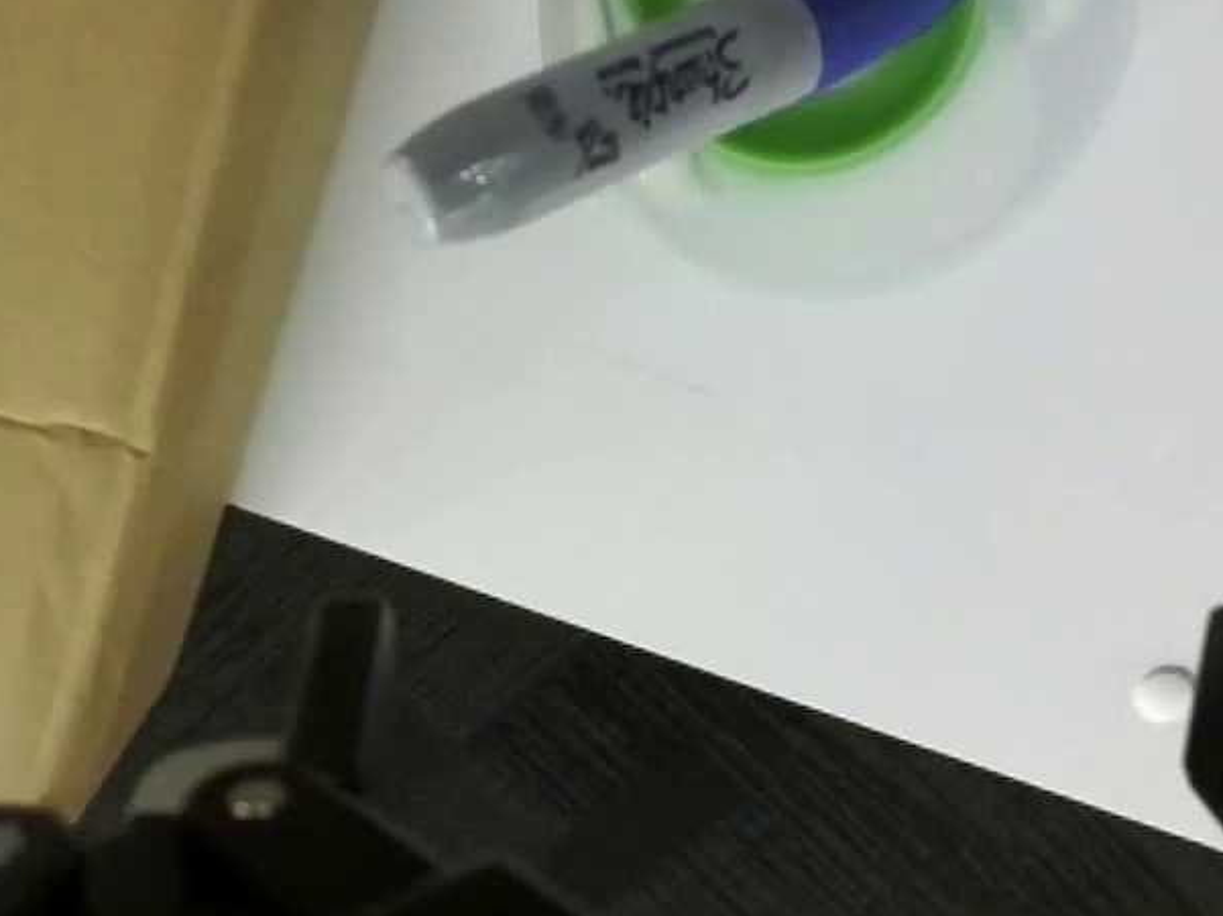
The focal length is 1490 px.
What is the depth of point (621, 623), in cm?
35.1
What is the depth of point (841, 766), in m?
1.03
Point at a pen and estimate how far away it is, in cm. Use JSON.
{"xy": [662, 98], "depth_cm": 23.0}
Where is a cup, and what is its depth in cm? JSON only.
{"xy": [1051, 98], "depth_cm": 28.3}
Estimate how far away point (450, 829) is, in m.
1.10
